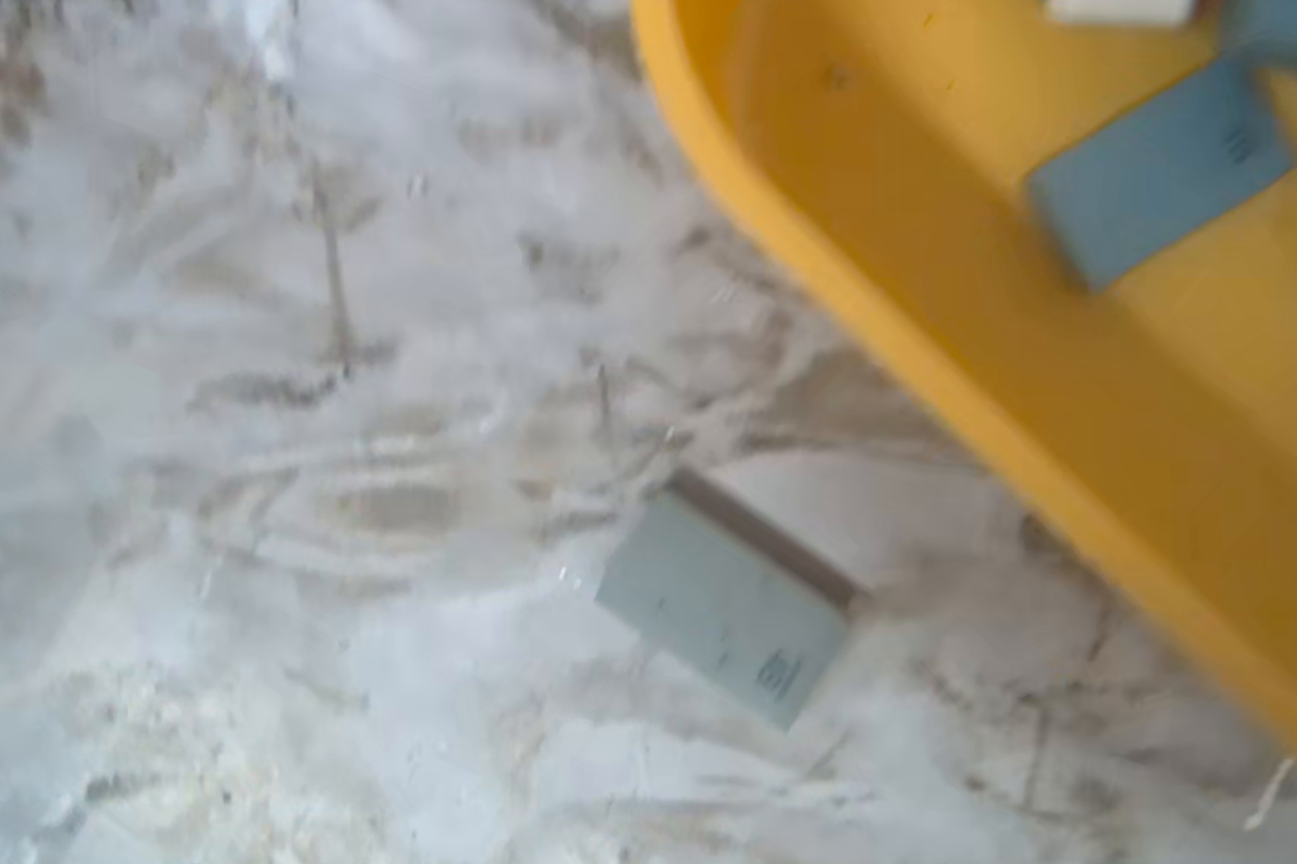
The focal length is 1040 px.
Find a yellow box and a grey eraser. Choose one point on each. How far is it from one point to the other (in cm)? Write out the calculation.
Yellow box: at (1251, 551), depth ≈ 20.4 cm
Grey eraser: at (728, 600), depth ≈ 19.6 cm
Offset in the image plane ≈ 10.3 cm
Depth offset = 20.4 - 19.6 = 0.8 cm
Total distance = √(offset in the image plane² + depth offset²) = √(10.3² + 0.8²) = 10.3 cm
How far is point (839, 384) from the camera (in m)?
0.208
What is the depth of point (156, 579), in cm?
20.5
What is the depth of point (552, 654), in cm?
20.6
